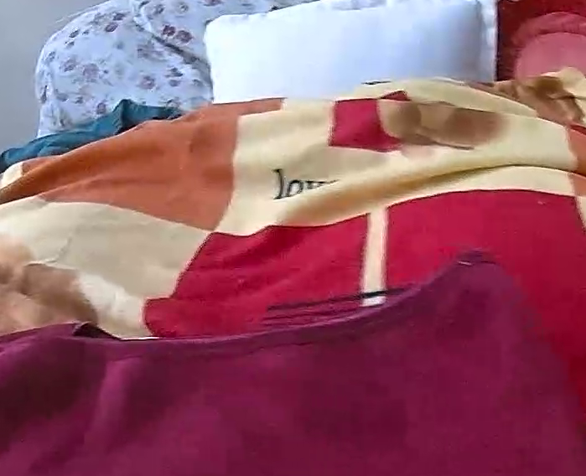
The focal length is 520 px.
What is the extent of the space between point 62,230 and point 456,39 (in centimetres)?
51.3

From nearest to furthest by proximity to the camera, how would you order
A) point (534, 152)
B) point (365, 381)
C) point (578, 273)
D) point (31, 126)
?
1. point (365, 381)
2. point (578, 273)
3. point (534, 152)
4. point (31, 126)

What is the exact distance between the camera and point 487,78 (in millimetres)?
623

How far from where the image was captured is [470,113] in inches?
14.53

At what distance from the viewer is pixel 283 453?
16.0cm

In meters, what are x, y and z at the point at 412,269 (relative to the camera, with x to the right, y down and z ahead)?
(0.064, 0.016, 0.272)

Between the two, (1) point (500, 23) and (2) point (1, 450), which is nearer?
(2) point (1, 450)

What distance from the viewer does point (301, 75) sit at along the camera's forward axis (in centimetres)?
65.2

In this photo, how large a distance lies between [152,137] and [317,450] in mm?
355

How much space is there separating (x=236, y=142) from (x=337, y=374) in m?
0.277

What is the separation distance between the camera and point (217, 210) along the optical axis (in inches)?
15.89

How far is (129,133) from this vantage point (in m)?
0.457

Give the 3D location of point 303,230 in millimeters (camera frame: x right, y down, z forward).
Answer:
(7, -5, 351)

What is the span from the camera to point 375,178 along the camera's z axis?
1.151 ft

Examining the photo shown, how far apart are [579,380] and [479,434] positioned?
0.096m

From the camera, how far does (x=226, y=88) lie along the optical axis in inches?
28.34

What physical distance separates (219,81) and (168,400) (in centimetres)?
62.2

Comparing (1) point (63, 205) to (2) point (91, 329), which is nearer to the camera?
(2) point (91, 329)

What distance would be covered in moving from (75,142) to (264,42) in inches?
11.91

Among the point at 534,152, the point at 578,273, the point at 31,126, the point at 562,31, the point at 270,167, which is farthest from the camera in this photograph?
the point at 31,126

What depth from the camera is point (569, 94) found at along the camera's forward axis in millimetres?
563

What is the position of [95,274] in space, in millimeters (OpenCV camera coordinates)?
(-132, 19, 329)

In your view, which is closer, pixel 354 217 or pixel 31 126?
pixel 354 217
